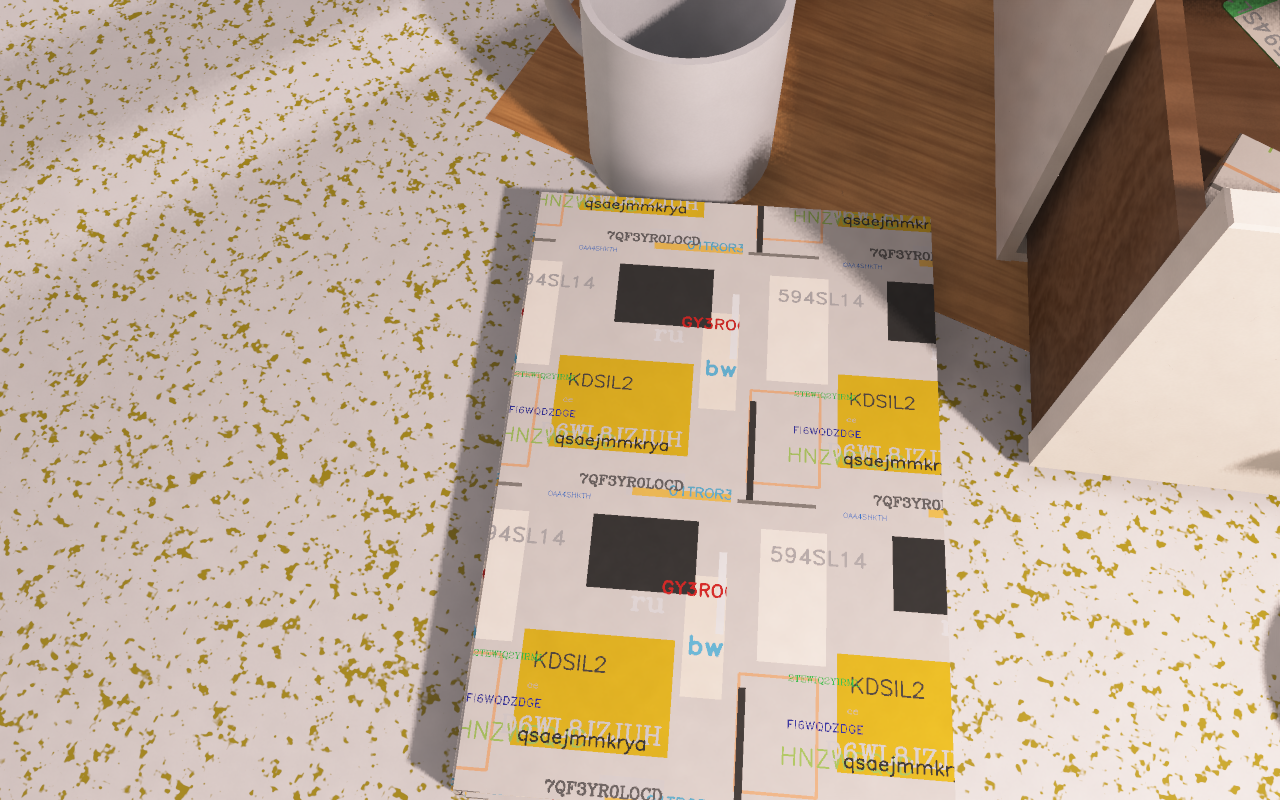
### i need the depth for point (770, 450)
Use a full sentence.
In camera coordinates, point (770, 450) has a depth of 38.0 centimeters.

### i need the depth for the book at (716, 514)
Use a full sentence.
In camera coordinates, the book at (716, 514) has a depth of 36.9 centimeters.

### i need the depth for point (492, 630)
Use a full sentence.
In camera coordinates, point (492, 630) has a depth of 35.2 centimeters.

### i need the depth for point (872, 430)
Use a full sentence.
In camera coordinates, point (872, 430) has a depth of 38.3 centimeters.

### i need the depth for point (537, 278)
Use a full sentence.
In camera coordinates, point (537, 278) has a depth of 41.1 centimeters.

